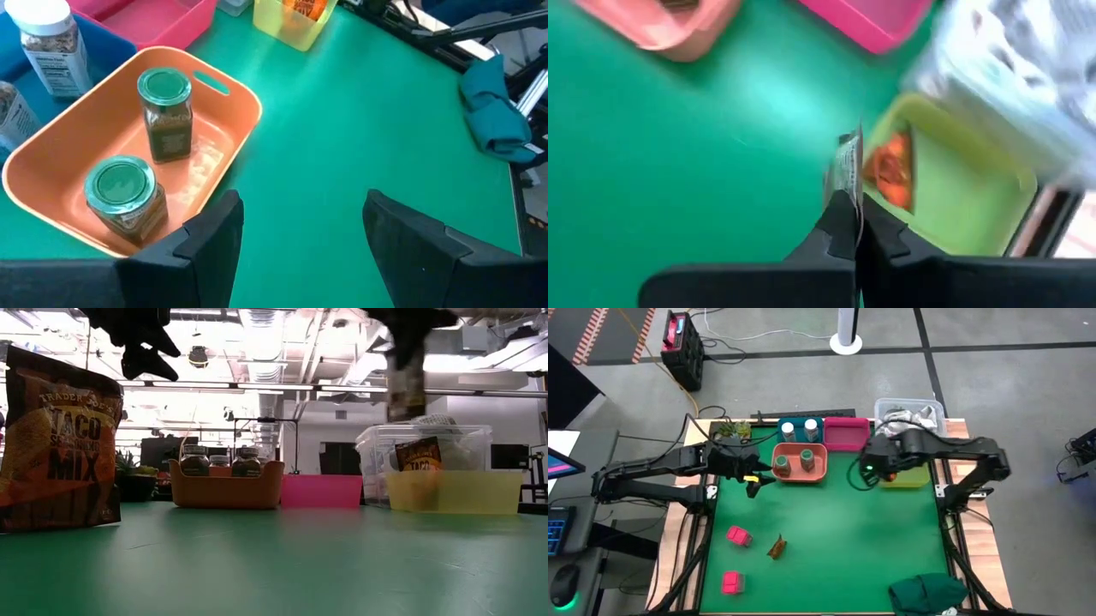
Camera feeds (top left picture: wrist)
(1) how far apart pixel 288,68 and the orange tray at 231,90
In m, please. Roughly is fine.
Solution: Approx. 0.18 meters.
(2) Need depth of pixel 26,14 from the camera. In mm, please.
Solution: Approx. 238 millimeters.
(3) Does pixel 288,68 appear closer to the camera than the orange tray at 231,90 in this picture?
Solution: Nope.
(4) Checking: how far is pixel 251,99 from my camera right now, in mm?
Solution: Approx. 312 millimeters.
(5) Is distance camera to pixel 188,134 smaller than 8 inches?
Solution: Nope.
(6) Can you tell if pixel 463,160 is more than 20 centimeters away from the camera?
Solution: Yep.
